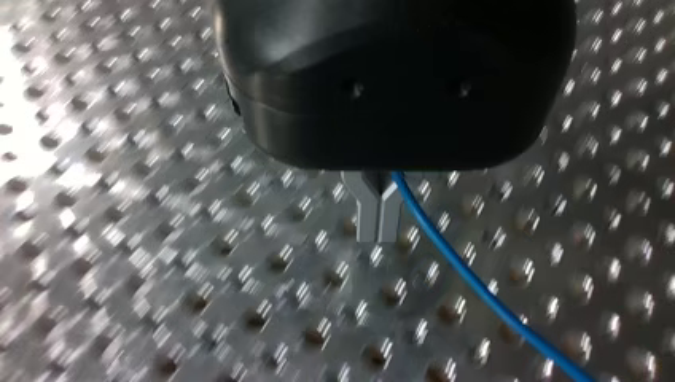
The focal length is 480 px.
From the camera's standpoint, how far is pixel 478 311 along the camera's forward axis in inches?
6.35

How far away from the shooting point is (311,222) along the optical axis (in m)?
0.18

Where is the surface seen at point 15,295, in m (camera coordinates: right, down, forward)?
(-0.108, 0.029, 0.159)

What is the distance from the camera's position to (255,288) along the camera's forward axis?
16.3 centimetres

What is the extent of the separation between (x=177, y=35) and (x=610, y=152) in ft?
0.64

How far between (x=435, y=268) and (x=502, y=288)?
0.92 inches

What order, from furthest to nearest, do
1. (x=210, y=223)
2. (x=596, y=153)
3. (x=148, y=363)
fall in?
(x=596, y=153) → (x=210, y=223) → (x=148, y=363)

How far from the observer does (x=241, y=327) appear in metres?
0.16

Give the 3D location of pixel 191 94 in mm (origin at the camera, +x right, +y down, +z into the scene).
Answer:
(-64, -47, 205)

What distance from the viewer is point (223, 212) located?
17.7 cm

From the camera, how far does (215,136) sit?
0.19 metres

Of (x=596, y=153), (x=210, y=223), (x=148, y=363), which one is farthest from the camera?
(x=596, y=153)

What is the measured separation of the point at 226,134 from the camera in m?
0.20

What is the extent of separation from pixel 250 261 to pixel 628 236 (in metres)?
0.14

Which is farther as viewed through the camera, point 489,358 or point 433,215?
point 433,215

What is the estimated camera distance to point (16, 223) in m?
0.17

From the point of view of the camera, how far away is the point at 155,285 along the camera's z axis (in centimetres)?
16.2

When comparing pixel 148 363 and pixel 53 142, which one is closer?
pixel 148 363

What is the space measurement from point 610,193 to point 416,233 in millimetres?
78

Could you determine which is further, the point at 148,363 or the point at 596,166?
the point at 596,166

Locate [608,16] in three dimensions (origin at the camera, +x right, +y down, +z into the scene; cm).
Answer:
(13.0, -9.2, 23.6)

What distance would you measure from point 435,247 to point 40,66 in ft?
0.60
